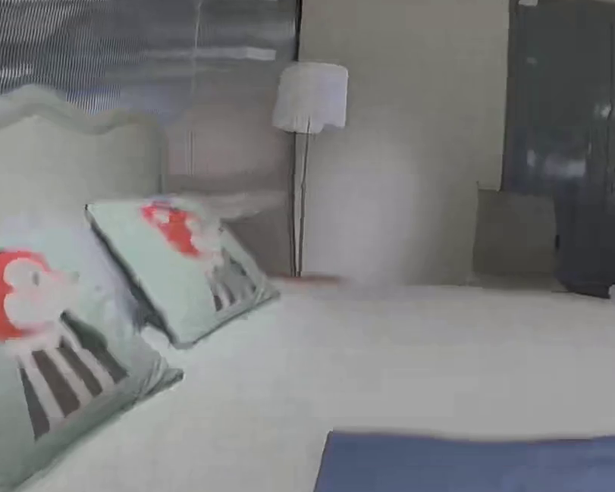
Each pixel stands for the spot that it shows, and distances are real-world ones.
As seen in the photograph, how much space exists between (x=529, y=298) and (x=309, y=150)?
2.07 meters

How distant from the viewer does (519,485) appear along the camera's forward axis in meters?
0.36

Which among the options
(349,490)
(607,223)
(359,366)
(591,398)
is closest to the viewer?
(349,490)

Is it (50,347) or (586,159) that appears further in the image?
(586,159)

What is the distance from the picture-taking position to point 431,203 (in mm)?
2743

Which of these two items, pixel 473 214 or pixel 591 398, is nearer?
pixel 591 398

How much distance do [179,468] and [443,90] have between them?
273.4 cm

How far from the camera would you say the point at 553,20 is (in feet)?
7.84

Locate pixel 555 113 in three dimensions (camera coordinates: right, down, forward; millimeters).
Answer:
(1511, -960, 2456)

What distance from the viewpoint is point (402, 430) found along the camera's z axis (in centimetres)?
50.0

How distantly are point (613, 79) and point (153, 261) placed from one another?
9.503 feet

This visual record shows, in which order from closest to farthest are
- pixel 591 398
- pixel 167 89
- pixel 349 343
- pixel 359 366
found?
1. pixel 591 398
2. pixel 359 366
3. pixel 349 343
4. pixel 167 89

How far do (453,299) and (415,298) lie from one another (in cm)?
10.4

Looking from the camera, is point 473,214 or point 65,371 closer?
point 65,371

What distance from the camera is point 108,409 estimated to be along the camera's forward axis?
56.7cm

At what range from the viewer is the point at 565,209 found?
2.49 meters

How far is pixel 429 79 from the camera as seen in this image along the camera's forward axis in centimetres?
268.2

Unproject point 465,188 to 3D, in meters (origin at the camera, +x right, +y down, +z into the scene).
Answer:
(0.986, -0.403, 2.676)

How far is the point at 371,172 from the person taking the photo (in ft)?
9.28

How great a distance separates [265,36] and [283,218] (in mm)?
1147

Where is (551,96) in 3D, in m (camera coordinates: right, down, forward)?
(1.477, -1.071, 2.450)

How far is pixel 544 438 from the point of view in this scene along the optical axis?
0.44 meters

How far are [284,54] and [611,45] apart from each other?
2.14 m
